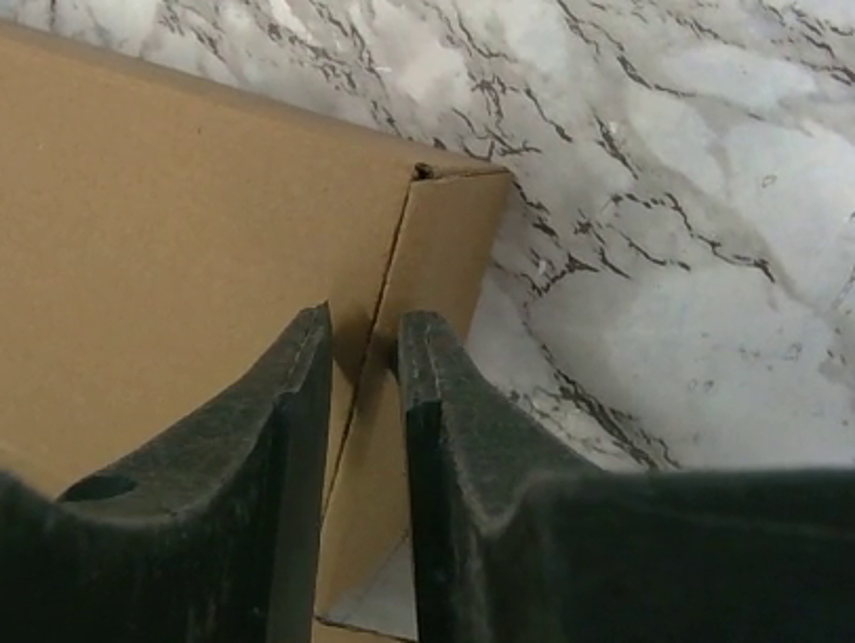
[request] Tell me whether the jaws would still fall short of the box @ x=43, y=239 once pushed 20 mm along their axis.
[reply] yes
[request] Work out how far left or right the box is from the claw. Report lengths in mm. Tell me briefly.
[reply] Roughly 72 mm to the left.
